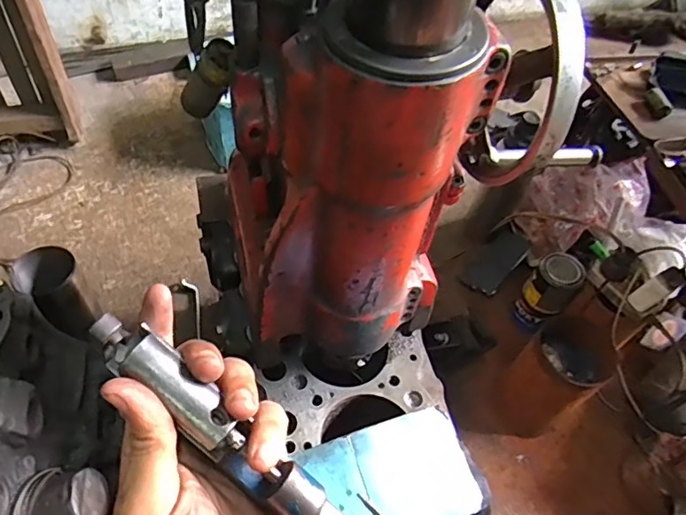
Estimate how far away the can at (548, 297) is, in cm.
89.2
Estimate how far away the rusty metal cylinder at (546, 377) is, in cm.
80.4
